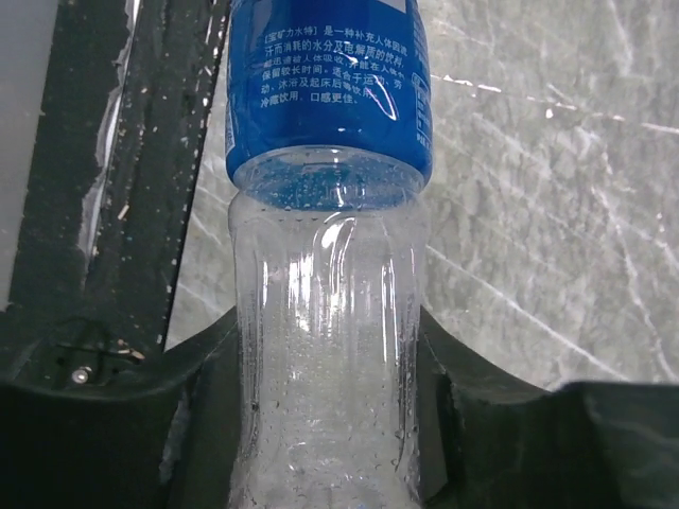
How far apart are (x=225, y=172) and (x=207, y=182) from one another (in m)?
0.016

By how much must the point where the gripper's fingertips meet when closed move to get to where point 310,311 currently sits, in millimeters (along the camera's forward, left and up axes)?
(-44, 4, 4)

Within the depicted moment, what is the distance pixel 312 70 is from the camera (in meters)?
0.102

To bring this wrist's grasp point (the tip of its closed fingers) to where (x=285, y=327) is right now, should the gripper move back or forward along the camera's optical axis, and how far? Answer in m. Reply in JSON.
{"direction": "back", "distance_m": 0.044}

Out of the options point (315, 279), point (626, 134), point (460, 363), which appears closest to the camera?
point (460, 363)

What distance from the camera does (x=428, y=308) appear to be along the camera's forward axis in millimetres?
322

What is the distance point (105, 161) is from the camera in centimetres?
30.3

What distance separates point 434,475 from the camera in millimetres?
75

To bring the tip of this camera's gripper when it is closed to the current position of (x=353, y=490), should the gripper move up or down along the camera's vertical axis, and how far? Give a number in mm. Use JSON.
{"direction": "down", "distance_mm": 40}

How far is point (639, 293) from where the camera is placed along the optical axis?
331 mm

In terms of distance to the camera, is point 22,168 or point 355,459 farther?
point 22,168

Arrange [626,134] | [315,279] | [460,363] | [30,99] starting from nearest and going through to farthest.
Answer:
1. [460,363]
2. [315,279]
3. [30,99]
4. [626,134]

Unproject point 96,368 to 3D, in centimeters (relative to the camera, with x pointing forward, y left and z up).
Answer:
(30.3, 18.5, -8.5)

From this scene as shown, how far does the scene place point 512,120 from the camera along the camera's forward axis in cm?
32.2

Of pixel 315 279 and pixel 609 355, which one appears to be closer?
pixel 315 279

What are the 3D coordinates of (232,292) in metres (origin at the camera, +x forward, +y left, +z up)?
(0.314, 0.086, -0.030)

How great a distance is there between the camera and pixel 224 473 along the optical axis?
9.1 cm

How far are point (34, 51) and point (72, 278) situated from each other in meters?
0.167

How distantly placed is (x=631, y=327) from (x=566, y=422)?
366 mm

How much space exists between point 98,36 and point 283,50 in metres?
0.278

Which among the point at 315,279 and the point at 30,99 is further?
the point at 30,99

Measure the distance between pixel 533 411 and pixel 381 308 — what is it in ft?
0.224

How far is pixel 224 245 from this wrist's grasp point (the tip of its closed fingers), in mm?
187

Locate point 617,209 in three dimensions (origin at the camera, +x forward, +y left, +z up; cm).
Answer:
(32.8, -21.5, 3.4)

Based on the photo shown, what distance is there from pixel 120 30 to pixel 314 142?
28.9 centimetres

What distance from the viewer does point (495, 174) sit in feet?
1.057

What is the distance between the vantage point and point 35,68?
300 millimetres
